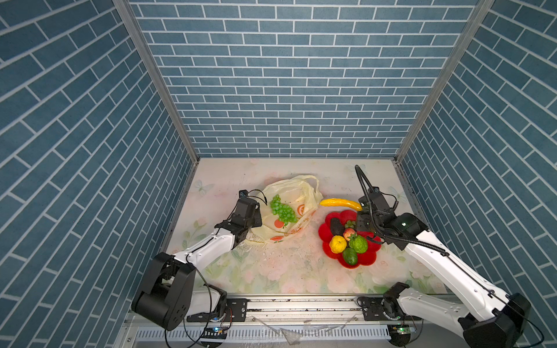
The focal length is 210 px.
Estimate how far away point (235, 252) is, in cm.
89.1
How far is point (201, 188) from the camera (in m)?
1.098
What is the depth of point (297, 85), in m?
0.937
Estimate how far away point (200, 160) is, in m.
1.240
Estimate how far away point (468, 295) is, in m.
0.423
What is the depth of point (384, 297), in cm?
69.7
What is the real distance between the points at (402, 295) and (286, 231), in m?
0.468
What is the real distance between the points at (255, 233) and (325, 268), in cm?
31.5
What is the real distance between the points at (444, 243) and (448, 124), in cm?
50.6
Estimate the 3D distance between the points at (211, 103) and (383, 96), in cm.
79.9
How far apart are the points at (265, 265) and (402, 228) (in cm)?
55.1
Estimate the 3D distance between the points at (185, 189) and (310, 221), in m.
0.696
